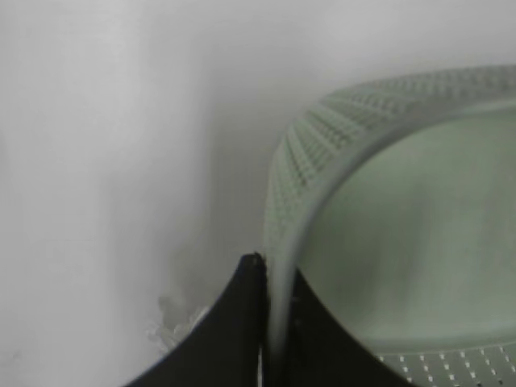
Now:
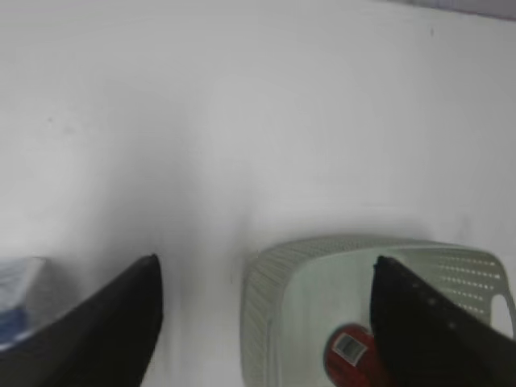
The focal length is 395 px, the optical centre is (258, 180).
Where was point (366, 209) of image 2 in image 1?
out of view
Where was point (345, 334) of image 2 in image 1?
out of view
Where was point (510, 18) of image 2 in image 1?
out of view
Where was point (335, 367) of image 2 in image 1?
out of view
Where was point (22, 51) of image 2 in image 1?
out of view
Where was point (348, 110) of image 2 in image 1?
out of view
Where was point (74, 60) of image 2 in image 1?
out of view
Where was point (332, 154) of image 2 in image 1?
out of view
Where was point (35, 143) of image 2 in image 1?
out of view
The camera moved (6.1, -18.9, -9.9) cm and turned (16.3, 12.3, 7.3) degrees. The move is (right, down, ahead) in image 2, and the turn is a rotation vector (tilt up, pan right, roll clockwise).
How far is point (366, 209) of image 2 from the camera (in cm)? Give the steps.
Match in image 1: out of view, so can't triangulate
Estimated depth ~ 36.3 cm
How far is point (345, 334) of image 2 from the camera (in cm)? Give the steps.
Match in image 1: out of view, so can't triangulate
Estimated depth ~ 35.2 cm
